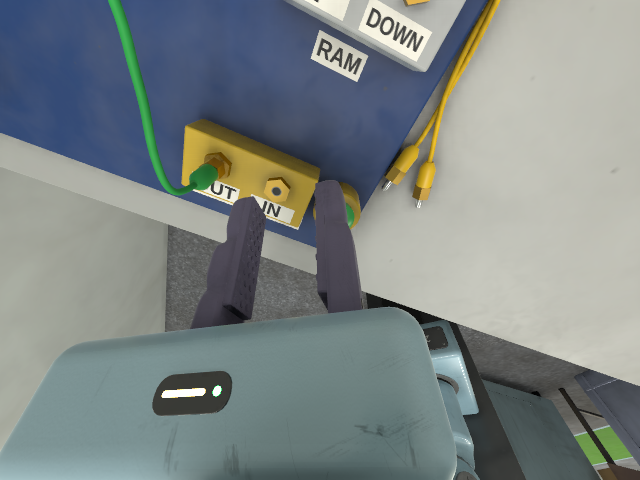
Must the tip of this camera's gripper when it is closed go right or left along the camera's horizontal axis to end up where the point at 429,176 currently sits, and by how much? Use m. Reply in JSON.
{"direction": "right", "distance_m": 0.099}

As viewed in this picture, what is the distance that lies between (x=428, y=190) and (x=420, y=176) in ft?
0.050

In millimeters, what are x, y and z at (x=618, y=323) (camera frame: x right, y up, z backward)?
(410, -115, -333)

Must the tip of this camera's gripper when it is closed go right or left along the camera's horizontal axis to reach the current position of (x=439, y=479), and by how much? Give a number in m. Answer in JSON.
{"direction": "right", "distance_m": 0.021}

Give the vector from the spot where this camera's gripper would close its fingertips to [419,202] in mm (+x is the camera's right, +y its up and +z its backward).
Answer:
(98, 15, -118)

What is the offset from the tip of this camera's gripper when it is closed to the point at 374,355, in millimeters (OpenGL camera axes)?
(12, -45, 67)

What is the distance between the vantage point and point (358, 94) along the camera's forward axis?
0.187 meters

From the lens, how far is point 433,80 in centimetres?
17.8

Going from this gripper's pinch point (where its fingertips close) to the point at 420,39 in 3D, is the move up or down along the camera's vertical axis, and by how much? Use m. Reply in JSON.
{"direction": "up", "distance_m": 0.096}

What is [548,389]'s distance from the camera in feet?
6.812

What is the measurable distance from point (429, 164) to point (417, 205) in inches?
1.61

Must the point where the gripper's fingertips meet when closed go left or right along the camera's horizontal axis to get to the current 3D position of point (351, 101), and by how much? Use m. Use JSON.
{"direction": "right", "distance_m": 0.026}

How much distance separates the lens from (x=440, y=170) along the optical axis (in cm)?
22.7

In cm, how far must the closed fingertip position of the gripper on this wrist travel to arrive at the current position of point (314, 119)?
11.3

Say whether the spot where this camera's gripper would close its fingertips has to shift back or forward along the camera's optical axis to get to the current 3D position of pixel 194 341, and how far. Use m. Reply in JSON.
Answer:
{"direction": "back", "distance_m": 0.055}

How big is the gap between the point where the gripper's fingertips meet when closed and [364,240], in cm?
17.2

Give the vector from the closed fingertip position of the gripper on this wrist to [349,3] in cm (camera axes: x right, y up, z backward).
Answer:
(1.8, 11.1, -1.9)

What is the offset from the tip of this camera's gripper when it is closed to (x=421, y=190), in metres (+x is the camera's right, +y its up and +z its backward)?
(0.095, 0.024, -0.106)

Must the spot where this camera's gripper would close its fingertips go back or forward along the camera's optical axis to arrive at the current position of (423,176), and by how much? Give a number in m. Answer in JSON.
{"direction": "forward", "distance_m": 0.100}
